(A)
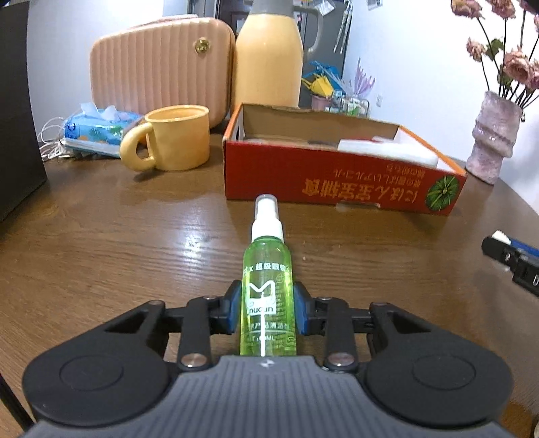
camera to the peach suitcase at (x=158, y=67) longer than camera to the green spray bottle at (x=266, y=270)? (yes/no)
yes
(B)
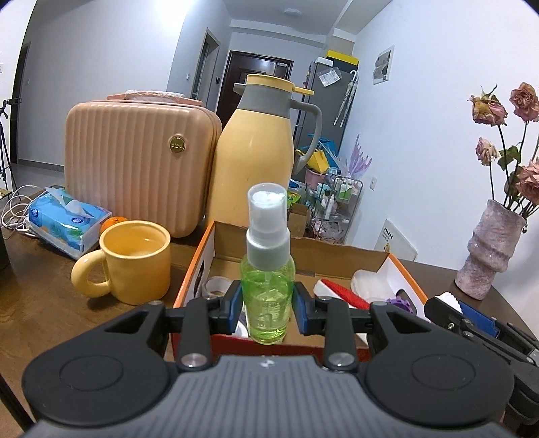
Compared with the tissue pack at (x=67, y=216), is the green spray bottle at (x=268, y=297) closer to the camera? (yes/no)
yes
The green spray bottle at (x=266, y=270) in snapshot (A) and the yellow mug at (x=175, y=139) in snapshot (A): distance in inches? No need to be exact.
10
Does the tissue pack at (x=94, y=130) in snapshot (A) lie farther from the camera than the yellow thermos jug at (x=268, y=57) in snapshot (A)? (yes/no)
no
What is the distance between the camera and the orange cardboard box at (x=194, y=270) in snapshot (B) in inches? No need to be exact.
11
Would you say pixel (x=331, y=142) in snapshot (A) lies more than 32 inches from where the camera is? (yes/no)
no
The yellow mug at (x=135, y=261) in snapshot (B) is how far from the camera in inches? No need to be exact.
10
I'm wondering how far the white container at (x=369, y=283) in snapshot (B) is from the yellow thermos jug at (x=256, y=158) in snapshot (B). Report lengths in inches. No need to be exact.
10
